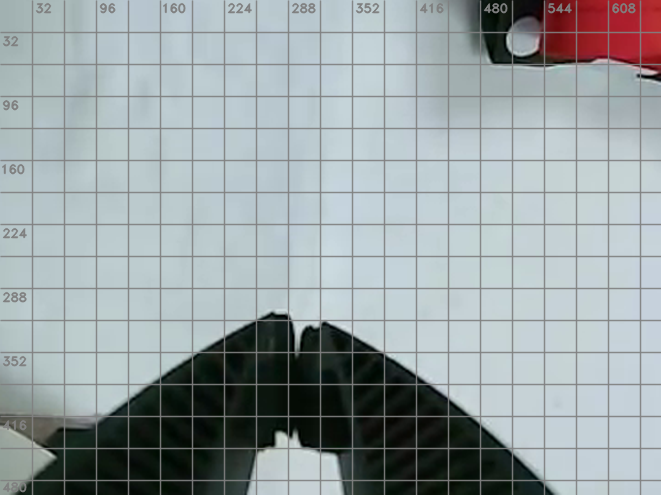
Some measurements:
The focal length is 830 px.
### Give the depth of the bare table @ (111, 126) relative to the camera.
about 22.2 centimeters

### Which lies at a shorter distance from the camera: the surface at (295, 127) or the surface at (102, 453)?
the surface at (102, 453)

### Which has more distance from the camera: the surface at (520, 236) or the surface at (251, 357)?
the surface at (520, 236)

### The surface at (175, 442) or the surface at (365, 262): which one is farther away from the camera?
the surface at (365, 262)

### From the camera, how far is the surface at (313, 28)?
about 22.4 centimeters

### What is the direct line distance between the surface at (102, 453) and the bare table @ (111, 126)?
about 13.7 centimeters

